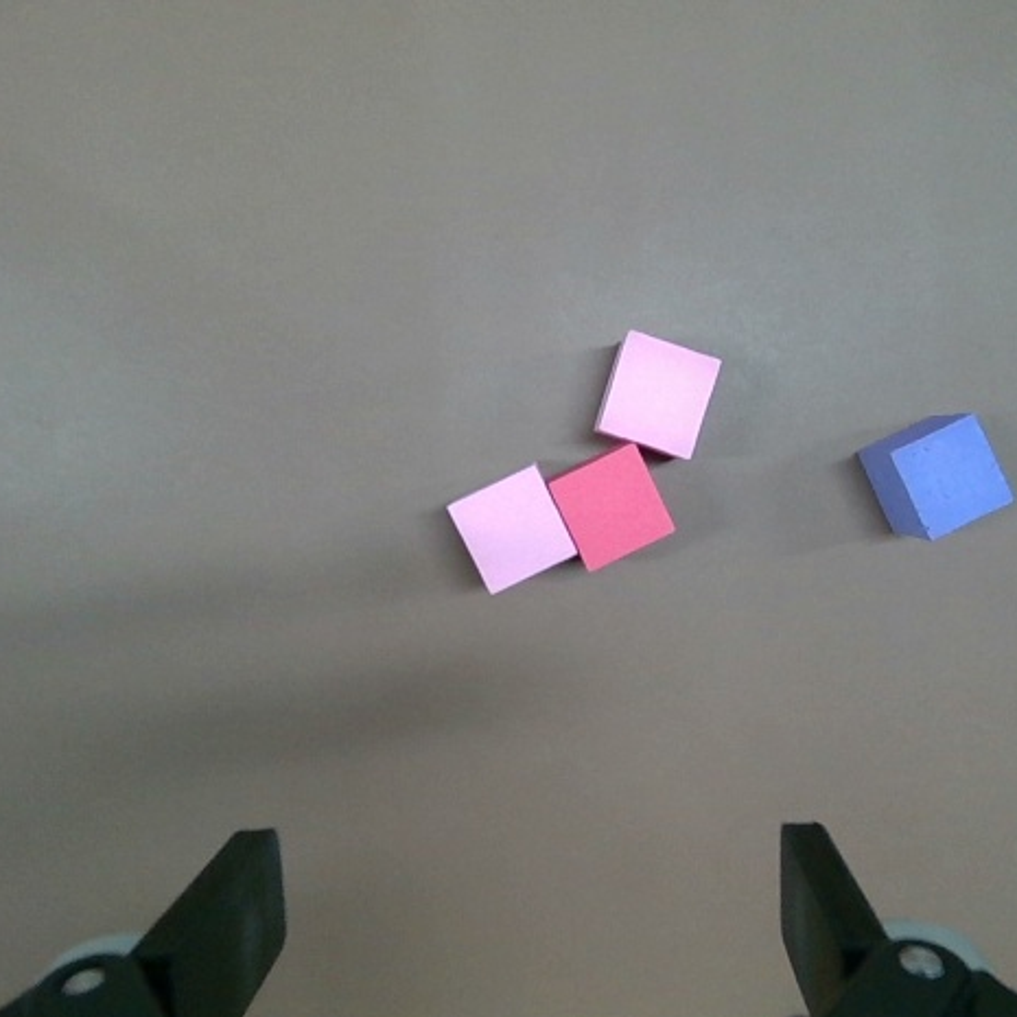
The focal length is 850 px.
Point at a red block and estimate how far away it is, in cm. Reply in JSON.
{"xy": [615, 504], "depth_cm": 51.1}
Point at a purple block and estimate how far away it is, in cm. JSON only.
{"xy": [939, 473], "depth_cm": 51.6}
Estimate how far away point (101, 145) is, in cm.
53.6
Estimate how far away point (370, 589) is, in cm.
57.1
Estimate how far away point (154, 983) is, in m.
0.109
